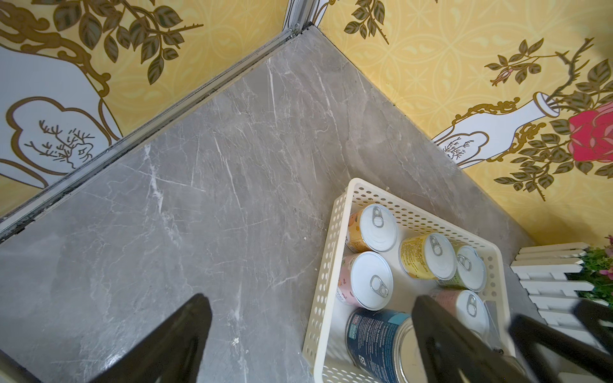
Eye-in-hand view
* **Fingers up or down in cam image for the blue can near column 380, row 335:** down
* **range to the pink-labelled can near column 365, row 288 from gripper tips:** 25.3 centimeters
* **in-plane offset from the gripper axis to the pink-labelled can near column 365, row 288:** 8.4 centimeters to the right, 18.1 centimeters down
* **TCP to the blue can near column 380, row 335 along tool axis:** 9.9 centimeters
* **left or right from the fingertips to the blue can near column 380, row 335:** right
